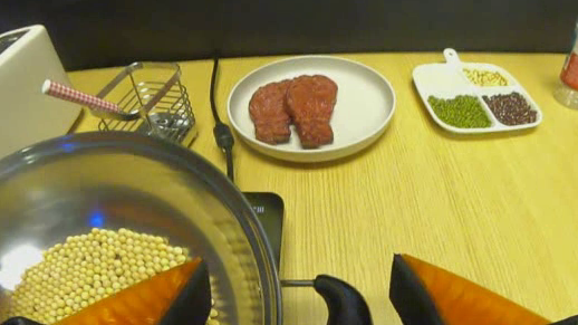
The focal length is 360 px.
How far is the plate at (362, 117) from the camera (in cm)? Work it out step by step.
Physical span ≈ 20.4 cm
Opposite edges: (227, 109), (394, 109)
Apparent span = 394 − 227 = 167 px
Distance from the camera = focal length × physical span ÷ apparent span = 360 × 20.4 ÷ 167 = 44.0 cm
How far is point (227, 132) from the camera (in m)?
0.386
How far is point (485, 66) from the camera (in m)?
0.499
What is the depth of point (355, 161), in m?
0.385
